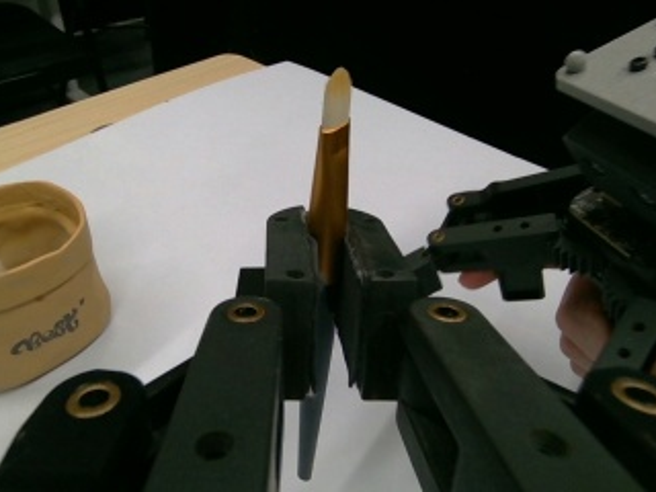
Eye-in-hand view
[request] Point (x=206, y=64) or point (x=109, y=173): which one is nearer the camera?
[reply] point (x=109, y=173)
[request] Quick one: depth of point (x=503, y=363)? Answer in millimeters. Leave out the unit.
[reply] 64
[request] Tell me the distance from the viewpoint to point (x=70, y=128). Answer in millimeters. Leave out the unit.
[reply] 426
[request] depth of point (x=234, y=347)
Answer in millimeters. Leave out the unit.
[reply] 64
